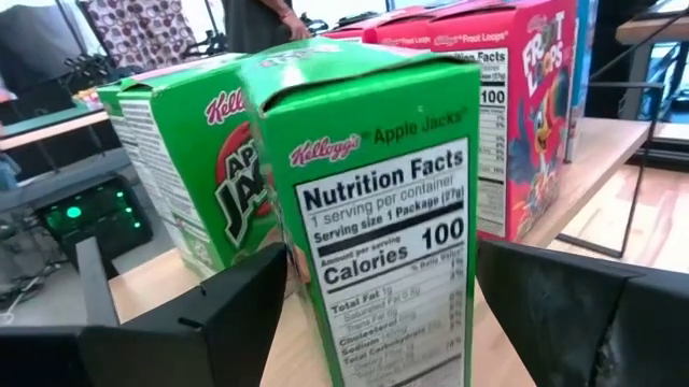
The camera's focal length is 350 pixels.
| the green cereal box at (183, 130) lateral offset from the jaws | 75 millimetres to the left |
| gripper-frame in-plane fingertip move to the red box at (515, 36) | 61 millimetres to the right, 70 millimetres up |
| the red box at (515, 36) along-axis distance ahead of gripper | 66 millimetres |
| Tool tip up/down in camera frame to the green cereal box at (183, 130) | up |
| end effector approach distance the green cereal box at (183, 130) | 41 millimetres |
